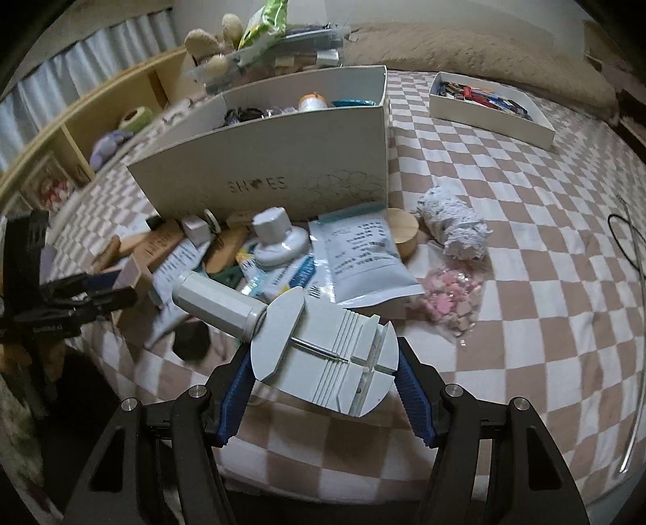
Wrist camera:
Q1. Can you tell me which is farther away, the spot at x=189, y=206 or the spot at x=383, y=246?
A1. the spot at x=189, y=206

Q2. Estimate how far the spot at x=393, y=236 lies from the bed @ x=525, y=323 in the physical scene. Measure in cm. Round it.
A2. 13 cm

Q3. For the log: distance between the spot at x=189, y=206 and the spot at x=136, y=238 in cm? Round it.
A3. 11 cm

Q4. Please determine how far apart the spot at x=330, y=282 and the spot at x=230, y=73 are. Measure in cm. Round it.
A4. 54 cm

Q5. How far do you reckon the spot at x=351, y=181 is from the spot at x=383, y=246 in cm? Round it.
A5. 7 cm

